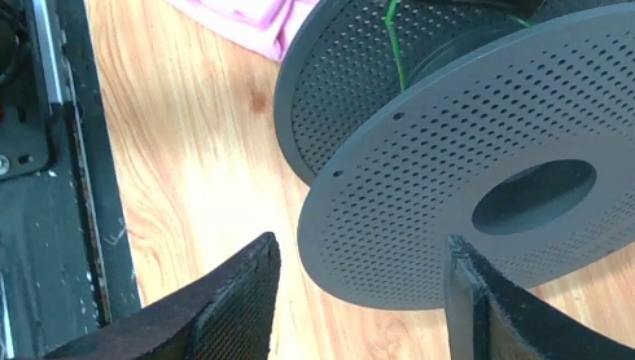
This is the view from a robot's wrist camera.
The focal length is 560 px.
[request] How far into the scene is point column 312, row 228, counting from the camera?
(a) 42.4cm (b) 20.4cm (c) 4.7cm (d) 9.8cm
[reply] b
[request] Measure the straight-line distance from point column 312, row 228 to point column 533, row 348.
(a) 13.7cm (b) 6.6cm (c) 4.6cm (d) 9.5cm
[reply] a
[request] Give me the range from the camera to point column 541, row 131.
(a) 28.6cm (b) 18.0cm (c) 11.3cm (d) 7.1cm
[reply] b
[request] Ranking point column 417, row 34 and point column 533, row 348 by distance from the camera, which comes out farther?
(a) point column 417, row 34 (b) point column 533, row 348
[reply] a
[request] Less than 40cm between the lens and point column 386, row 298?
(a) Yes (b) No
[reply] a
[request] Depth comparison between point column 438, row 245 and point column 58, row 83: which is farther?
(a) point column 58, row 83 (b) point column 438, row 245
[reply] a
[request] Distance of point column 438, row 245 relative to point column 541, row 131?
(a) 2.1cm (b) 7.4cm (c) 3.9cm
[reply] b
